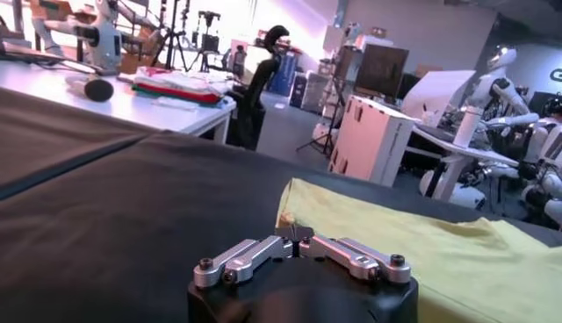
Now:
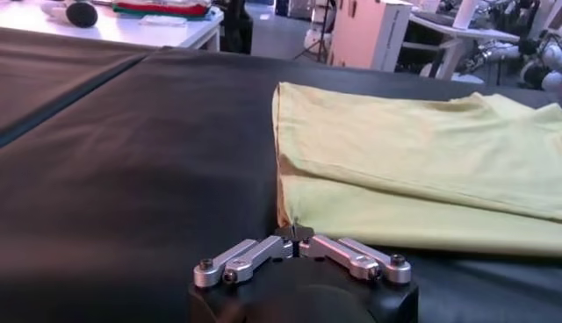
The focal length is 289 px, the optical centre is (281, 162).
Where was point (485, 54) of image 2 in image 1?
[485, 171]
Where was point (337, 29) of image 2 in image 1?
[343, 129]
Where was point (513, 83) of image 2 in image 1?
[514, 201]
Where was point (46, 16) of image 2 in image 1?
[67, 86]
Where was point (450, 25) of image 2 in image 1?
[451, 141]
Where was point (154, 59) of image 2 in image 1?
[150, 142]
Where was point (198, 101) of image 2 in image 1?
[179, 197]
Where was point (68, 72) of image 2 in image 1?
[58, 145]
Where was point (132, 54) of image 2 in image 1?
[131, 134]
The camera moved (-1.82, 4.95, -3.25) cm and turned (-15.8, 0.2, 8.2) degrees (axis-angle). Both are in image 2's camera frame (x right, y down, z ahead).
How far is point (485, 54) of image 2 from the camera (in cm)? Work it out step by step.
Same point in image 1: (485, 171)
Lens distortion: small
Corrected for the turn = (485, 171) rotated by (15.8, -0.2, -8.2) degrees = (486, 59)
Disparity in y = 59 - 54 = 5 px, too small to triangulate
Estimated depth: about 200.9 cm
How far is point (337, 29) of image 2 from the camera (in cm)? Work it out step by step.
Same point in image 1: (343, 129)
Lens distortion: small
Corrected for the turn = (343, 129) rotated by (15.8, -0.2, -8.2) degrees = (335, 34)
Disparity in y = 34 - 29 = 5 px, too small to triangulate
Estimated depth: about 170.9 cm
